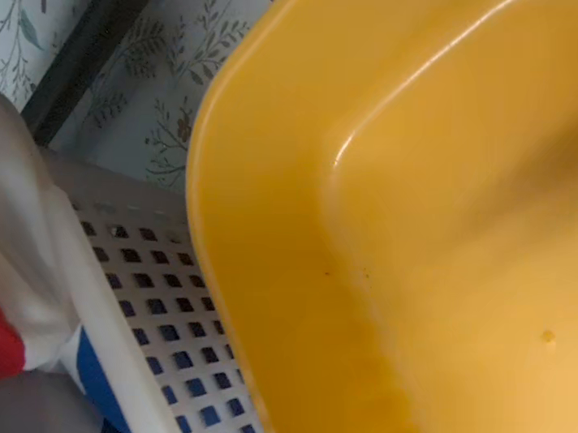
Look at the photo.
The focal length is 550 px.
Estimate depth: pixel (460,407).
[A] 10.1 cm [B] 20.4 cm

[B]

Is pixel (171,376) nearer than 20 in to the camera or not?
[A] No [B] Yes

[B]

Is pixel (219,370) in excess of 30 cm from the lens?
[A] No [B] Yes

[A]

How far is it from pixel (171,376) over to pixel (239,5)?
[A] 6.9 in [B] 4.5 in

[A]

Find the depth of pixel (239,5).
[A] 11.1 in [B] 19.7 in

[A]

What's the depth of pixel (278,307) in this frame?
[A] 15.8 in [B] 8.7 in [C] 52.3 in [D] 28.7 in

[B]

